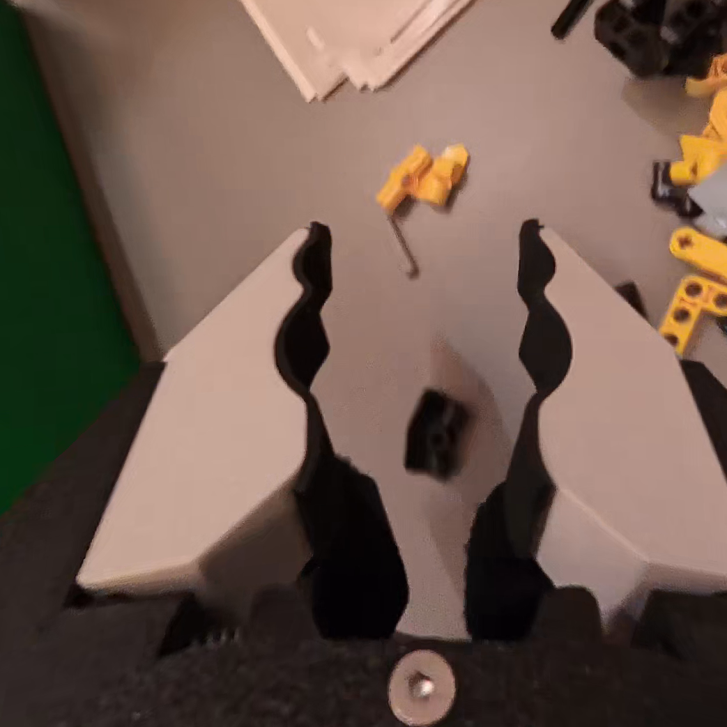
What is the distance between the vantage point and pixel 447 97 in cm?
18.7

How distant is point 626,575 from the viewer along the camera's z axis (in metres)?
0.064

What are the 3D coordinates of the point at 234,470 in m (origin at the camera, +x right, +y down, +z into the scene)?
(-0.016, 0.013, 0.079)

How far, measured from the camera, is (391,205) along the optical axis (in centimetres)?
19.0

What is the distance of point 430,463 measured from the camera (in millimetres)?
186

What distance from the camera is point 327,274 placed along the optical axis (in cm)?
13.3

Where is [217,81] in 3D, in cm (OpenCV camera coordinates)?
(-6.0, -12.1, 23.4)

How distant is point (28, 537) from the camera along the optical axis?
74 mm

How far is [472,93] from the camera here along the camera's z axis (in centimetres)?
18.3

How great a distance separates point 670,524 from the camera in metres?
0.067

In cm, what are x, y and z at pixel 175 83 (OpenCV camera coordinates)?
(-8.0, -12.4, 24.4)

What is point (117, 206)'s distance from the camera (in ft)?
0.843
